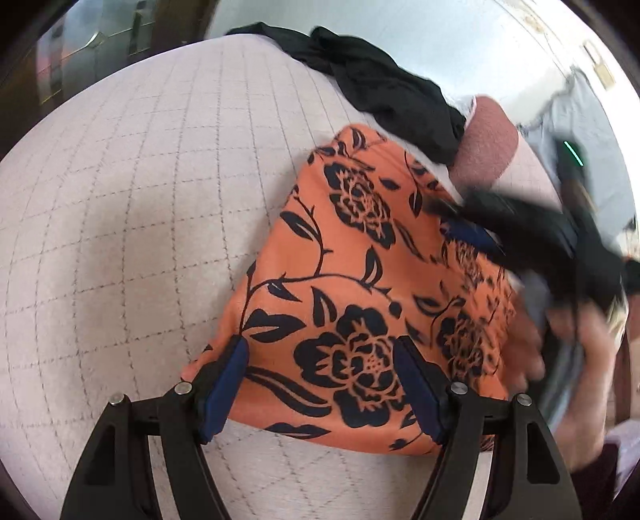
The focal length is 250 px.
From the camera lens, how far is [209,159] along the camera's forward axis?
15.2cm

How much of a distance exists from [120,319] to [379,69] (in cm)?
48.0

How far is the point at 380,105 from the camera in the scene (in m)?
0.310

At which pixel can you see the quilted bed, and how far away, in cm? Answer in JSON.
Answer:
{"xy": [119, 199], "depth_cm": 10.9}

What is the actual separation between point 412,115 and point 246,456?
0.445 m

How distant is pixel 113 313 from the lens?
91 mm

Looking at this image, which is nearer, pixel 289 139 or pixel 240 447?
pixel 240 447

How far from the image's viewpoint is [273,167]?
0.579ft

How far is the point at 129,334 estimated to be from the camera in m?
0.092

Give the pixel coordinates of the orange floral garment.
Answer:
(360, 288)

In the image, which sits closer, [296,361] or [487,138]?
[296,361]

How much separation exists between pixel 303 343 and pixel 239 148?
15.5 cm

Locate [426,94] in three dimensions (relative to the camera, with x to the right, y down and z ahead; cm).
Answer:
(18.4, -30.8, 30.5)

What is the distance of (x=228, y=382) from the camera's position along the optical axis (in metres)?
0.074

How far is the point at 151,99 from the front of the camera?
0.482 ft

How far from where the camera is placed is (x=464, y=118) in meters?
0.360

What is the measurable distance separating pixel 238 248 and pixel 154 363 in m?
0.080

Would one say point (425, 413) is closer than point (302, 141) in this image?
Yes

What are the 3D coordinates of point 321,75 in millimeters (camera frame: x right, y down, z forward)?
(6, -327, 306)
